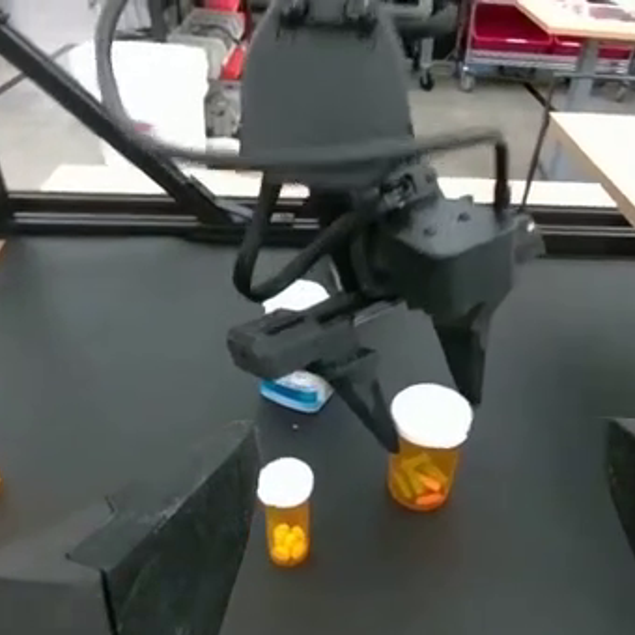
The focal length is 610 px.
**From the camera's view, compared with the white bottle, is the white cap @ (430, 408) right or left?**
right

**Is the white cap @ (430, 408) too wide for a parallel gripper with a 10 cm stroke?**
nope

